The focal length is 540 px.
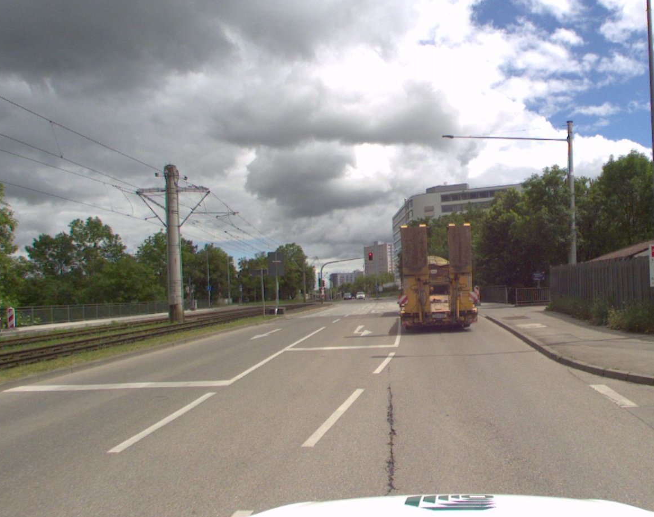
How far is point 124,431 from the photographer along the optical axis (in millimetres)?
6531

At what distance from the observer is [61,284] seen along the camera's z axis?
7012 centimetres

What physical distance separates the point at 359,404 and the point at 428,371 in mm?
2849

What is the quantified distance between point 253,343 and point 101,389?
760cm

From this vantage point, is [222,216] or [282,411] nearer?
[282,411]

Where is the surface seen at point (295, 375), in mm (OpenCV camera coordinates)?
(-461, 2082, 10059)

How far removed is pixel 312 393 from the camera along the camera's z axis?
8.10 meters

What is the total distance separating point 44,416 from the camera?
764 centimetres

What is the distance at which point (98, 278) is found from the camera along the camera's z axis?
203 ft

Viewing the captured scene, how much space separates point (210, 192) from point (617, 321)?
2395 cm

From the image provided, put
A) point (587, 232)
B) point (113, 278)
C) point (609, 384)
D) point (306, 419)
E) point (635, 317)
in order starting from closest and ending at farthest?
point (306, 419)
point (609, 384)
point (635, 317)
point (587, 232)
point (113, 278)

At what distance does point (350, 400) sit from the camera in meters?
7.49

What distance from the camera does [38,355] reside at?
17.6 metres

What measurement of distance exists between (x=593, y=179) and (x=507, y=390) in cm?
3203

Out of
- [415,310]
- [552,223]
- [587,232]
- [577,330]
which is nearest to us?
[577,330]

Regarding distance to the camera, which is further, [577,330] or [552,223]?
[552,223]

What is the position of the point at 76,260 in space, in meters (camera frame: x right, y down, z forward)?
(-27.84, 0.43, 71.12)

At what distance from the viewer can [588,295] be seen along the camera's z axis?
17.3 m

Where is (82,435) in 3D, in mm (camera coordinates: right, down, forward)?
(-2530, 1910, 6490)

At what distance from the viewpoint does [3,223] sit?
130ft

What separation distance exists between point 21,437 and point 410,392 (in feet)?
14.9

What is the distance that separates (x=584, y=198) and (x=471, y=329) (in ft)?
61.7

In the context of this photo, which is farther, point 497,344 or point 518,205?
point 518,205
